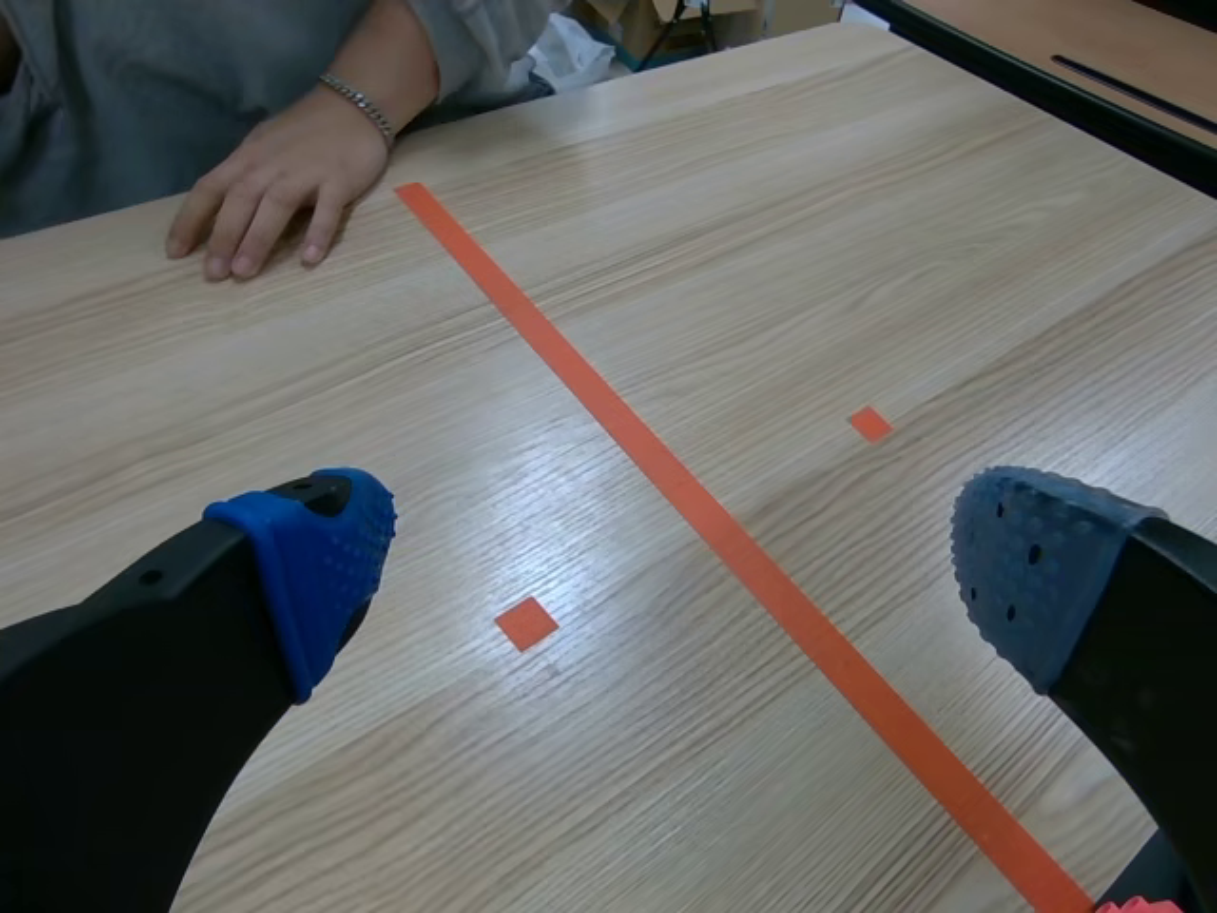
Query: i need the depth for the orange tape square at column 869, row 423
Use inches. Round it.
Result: roughly 16 in
